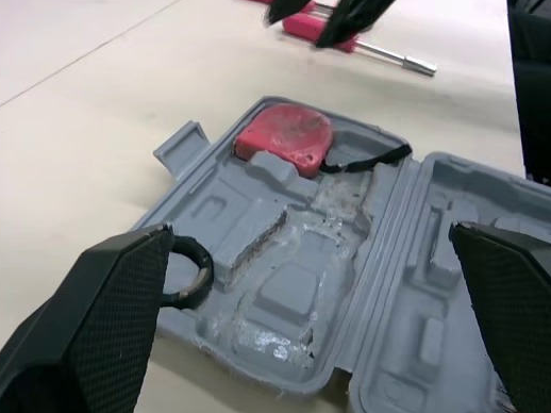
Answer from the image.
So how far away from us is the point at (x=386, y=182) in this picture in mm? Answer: Approximately 263 millimetres
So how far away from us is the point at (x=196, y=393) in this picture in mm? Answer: Approximately 177 millimetres
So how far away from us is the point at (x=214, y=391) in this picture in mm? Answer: Approximately 179 millimetres
